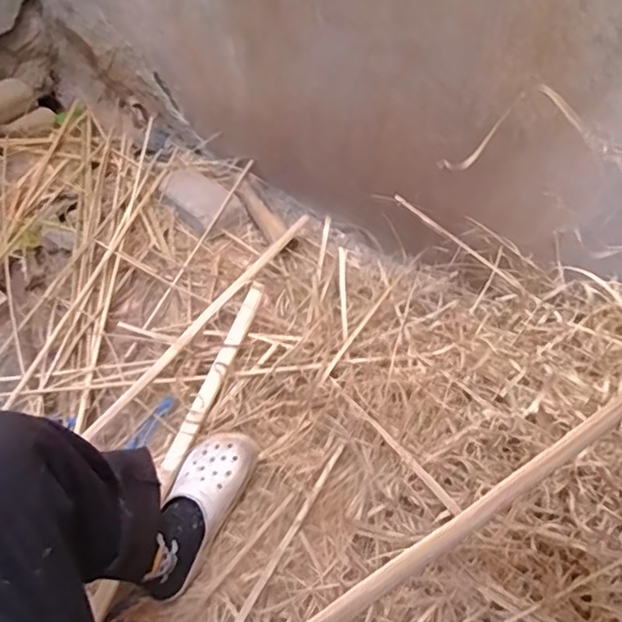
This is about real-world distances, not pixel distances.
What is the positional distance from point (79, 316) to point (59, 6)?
85.6 centimetres

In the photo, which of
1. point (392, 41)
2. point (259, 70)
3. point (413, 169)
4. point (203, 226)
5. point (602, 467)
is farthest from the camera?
point (203, 226)

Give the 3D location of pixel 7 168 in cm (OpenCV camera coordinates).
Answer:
(-71.9, -33.8, 133.8)

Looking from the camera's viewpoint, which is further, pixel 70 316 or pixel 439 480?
pixel 70 316

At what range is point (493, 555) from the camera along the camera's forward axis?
743mm

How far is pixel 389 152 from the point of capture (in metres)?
1.050

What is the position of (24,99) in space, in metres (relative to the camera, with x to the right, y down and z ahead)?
(-0.713, -0.527, 1.413)

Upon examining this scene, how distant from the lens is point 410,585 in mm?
733

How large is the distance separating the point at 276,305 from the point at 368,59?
17.64 inches

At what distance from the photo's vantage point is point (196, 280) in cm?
120.0

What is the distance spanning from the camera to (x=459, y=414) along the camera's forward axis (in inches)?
35.32

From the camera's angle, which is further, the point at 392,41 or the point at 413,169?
the point at 413,169

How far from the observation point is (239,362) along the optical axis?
39.10 inches

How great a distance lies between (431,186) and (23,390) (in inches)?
31.37

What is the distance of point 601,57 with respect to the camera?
72.8 centimetres

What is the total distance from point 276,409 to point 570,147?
594 mm

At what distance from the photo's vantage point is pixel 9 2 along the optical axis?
1.382m

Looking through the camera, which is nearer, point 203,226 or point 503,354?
point 503,354

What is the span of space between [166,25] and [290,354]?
773 mm

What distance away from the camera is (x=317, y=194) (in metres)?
1.292

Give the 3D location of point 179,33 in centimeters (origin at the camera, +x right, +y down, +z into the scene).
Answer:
(-27.9, -58.9, 121.6)

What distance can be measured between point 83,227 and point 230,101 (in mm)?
430

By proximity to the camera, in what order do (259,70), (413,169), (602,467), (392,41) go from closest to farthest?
1. (602,467)
2. (392,41)
3. (413,169)
4. (259,70)
